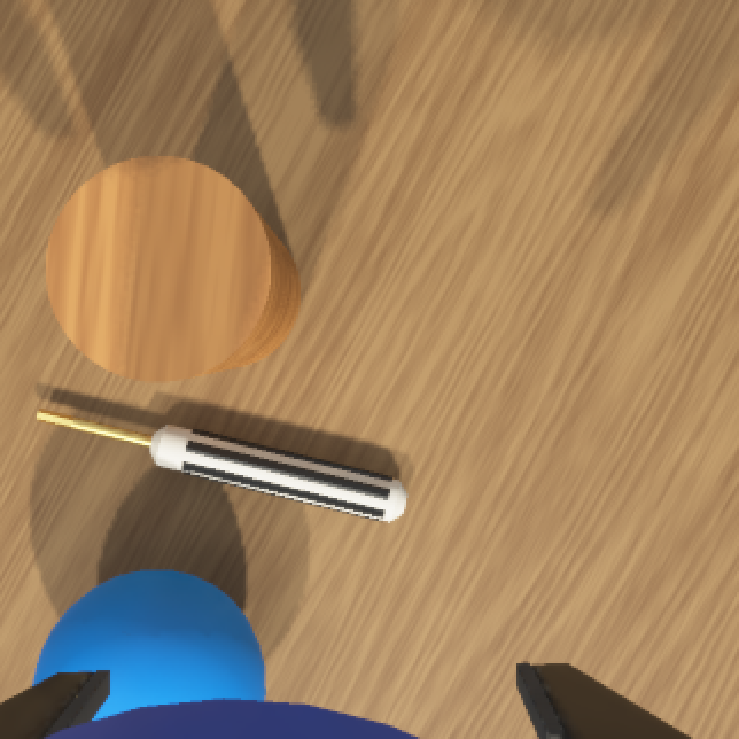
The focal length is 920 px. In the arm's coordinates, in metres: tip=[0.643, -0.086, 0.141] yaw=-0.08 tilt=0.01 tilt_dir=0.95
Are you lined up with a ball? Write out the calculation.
Ball: at (157, 643)
Going straight down, the gripper lands at: (332, 536)
Gap right in the picture ~ -0.038 m
Gap up in the picture ~ -0.013 m
Picture right, in the arm's axes = (cos(yaw), sin(yaw)) = (cos(-0.08), sin(-0.08)) = (0.997, -0.080)
Picture up, in the arm's axes = (-sin(yaw), cos(yaw)) = (0.080, 0.997)
Move = gap right * picture right + gap up * picture up = -0.038 * (0.997, -0.080) + (-0.013) * (0.080, 0.997) = (-0.039, -0.010) m
Goal = tip + move = (0.643, -0.086) + (-0.039, -0.010) = (0.604, -0.096) m
Length of the move = sqrt((-0.039)**2 + (-0.010)**2) = 0.040 m
Lined up (within 0.02 m)? 0.040 >= 0.02, so no
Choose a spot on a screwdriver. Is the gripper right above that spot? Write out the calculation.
Screwdriver: at (258, 467)
Going straight down, the gripper lands at: (332, 536)
Gap right in the picture ~ -0.019 m
Gap up in the picture ~ 0.021 m
Picture right, in the arm's axes = (cos(yaw), sin(yaw)) = (cos(-0.08), sin(-0.08)) = (0.997, -0.080)
Picture up, in the arm's axes = (-sin(yaw), cos(yaw)) = (0.080, 0.997)
Move = gap right * picture right + gap up * picture up = -0.019 * (0.997, -0.080) + 0.021 * (0.080, 0.997) = (-0.017, 0.022) m
Goal = tip + move = (0.643, -0.086) + (-0.017, 0.022) = (0.626, -0.064) m
Length of the move = sqrt((-0.017)**2 + 0.022**2) = 0.028 m
Lined up (within 0.02 m)? 0.028 >= 0.02, so no
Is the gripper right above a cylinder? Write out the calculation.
Cylinder: at (168, 271)
Going straight down, the gripper lands at: (332, 536)
Gap right in the picture ~ -0.025 m
Gap up in the picture ~ 0.067 m
Picture right, in the arm's axes = (cos(yaw), sin(yaw)) = (cos(-0.08), sin(-0.08)) = (0.997, -0.080)
Picture up, in the arm's axes = (-sin(yaw), cos(yaw)) = (0.080, 0.997)
Move = gap right * picture right + gap up * picture up = -0.025 * (0.997, -0.080) + 0.067 * (0.080, 0.997) = (-0.020, 0.069) m
Goal = tip + move = (0.643, -0.086) + (-0.020, 0.069) = (0.623, -0.017) m
Length of the move = sqrt((-0.020)**2 + 0.069**2) = 0.072 m
Lined up (within 0.02 m)? 0.072 >= 0.02, so no
